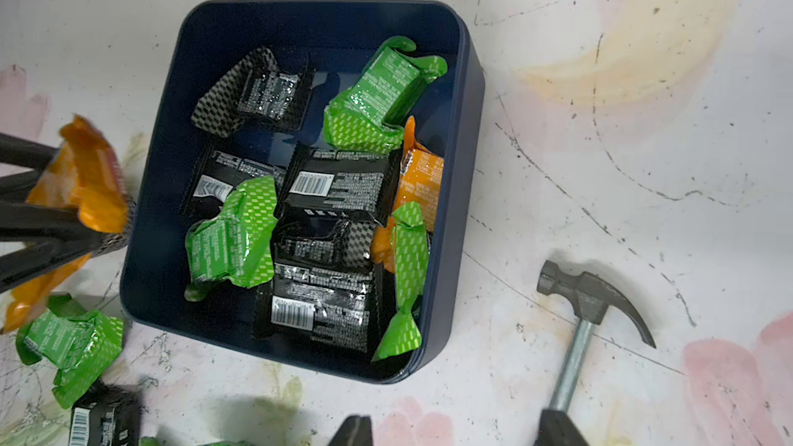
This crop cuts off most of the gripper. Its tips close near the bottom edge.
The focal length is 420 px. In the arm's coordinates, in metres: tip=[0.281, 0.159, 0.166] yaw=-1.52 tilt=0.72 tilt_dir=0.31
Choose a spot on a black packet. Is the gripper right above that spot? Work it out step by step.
Black packet: pixel (102, 435)
Where the gripper would land: (511, 358)
Error right in the picture ~ -0.268 m
Error up in the picture ~ -0.052 m
Picture right, in the arm's axes = (cos(yaw), sin(yaw)) = (cos(-1.52), sin(-1.52)) = (0.051, -0.999)
Picture up, in the arm's axes = (-sin(yaw), cos(yaw)) = (0.999, 0.051)
Move = error right * picture right + error up * picture up = -0.268 * (0.051, -0.999) + (-0.052) * (0.999, 0.051) = (-0.066, 0.265) m
New position = tip + move = (0.281, 0.159) + (-0.066, 0.265) = (0.215, 0.424) m
Length of the move = sqrt((-0.066)**2 + 0.265**2) = 0.273 m
Lined up (within 0.02 m)? 0.273 >= 0.02, so no
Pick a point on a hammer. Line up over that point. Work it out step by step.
Hammer: pixel (590, 293)
Where the gripper would land: (511, 358)
Error right in the picture ~ 0.044 m
Error up in the picture ~ 0.034 m
Picture right, in the arm's axes = (cos(yaw), sin(yaw)) = (cos(-1.52), sin(-1.52)) = (0.051, -0.999)
Picture up, in the arm's axes = (-sin(yaw), cos(yaw)) = (0.999, 0.051)
Move = error right * picture right + error up * picture up = 0.044 * (0.051, -0.999) + 0.034 * (0.999, 0.051) = (0.036, -0.042) m
New position = tip + move = (0.281, 0.159) + (0.036, -0.042) = (0.317, 0.117) m
Length of the move = sqrt(0.036**2 + (-0.042)**2) = 0.055 m
Lined up before moving (within 0.02 m)? 0.055 >= 0.02, so no
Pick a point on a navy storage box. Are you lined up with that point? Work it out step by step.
Navy storage box: pixel (334, 31)
Where the gripper would land: (511, 358)
Error right in the picture ~ -0.108 m
Error up in the picture ~ 0.189 m
Picture right, in the arm's axes = (cos(yaw), sin(yaw)) = (cos(-1.52), sin(-1.52)) = (0.051, -0.999)
Picture up, in the arm's axes = (-sin(yaw), cos(yaw)) = (0.999, 0.051)
Move = error right * picture right + error up * picture up = -0.108 * (0.051, -0.999) + 0.189 * (0.999, 0.051) = (0.183, 0.118) m
New position = tip + move = (0.281, 0.159) + (0.183, 0.118) = (0.464, 0.277) m
Length of the move = sqrt(0.183**2 + 0.118**2) = 0.218 m
Lined up (within 0.02 m)? 0.218 >= 0.02, so no
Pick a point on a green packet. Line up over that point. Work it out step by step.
Green packet: pixel (73, 337)
Where the gripper would land: (511, 358)
Error right in the picture ~ -0.306 m
Error up in the picture ~ 0.005 m
Picture right, in the arm's axes = (cos(yaw), sin(yaw)) = (cos(-1.52), sin(-1.52)) = (0.051, -0.999)
Picture up, in the arm's axes = (-sin(yaw), cos(yaw)) = (0.999, 0.051)
Move = error right * picture right + error up * picture up = -0.306 * (0.051, -0.999) + 0.005 * (0.999, 0.051) = (-0.011, 0.306) m
New position = tip + move = (0.281, 0.159) + (-0.011, 0.306) = (0.270, 0.465) m
Length of the move = sqrt((-0.011)**2 + 0.306**2) = 0.306 m
Lined up before moving (within 0.02 m)? 0.306 >= 0.02, so no
